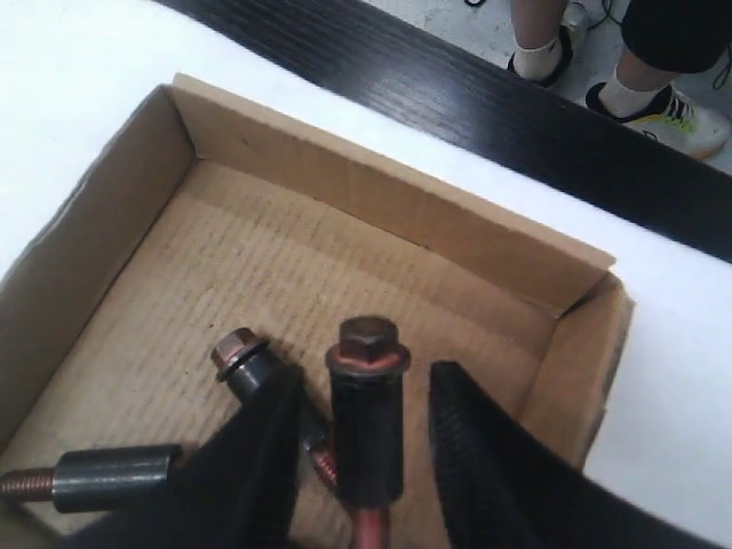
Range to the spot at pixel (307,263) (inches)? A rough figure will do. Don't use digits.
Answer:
Eight inches.
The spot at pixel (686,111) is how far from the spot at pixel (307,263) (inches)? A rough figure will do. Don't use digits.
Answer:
Forty inches.
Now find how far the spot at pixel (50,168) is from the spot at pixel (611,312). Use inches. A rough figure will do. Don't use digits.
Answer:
Eight inches.
